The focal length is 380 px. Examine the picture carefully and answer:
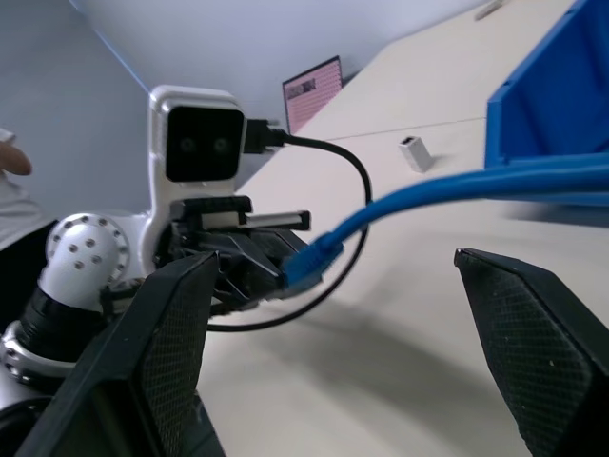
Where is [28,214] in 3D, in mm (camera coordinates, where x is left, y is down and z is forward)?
(825, -42, 1124)

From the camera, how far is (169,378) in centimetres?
6.7

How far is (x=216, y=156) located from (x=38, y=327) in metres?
0.189

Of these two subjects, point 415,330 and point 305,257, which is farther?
point 415,330

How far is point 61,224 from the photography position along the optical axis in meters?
0.258

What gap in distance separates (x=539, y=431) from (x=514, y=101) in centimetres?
23.6

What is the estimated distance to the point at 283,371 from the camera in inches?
11.14

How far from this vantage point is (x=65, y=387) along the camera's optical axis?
0.057 m

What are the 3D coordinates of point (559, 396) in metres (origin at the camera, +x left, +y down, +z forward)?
(-0.044, 0.028, 0.063)

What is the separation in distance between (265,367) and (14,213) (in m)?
1.160

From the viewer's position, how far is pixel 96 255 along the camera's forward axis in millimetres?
252

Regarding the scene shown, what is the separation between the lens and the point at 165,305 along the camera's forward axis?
2.70 inches

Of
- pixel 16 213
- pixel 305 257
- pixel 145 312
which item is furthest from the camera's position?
pixel 16 213

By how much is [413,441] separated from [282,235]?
0.412 ft

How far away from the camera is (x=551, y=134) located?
26.0cm

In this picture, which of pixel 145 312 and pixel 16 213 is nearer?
pixel 145 312

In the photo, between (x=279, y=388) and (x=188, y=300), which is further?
(x=279, y=388)

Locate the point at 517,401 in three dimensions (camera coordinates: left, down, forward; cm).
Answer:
(-4.4, 3.5, 7.5)

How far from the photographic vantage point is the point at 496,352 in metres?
0.083

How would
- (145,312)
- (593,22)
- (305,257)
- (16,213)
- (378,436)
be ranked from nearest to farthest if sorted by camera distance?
(145,312) < (305,257) < (378,436) < (593,22) < (16,213)

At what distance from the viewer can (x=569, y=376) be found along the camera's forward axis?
0.060 metres

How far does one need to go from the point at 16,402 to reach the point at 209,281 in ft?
0.854

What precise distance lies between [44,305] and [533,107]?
365mm
